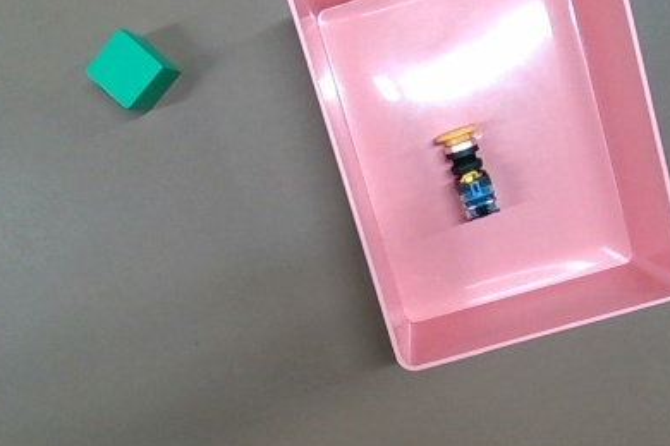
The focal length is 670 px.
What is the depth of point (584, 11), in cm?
55.4
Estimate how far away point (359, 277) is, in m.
0.624
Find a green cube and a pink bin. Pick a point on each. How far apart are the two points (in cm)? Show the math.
Green cube: at (127, 66), depth ≈ 55.4 cm
Pink bin: at (490, 21), depth ≈ 57.8 cm
Difference across the image ≈ 31.1 cm
Depth difference = 57.8 - 55.4 = 2.4 cm
Distance = √(difference across the image² + depth difference²) = √(31.1² + 2.4²) = 31.2 cm
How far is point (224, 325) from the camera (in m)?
0.636
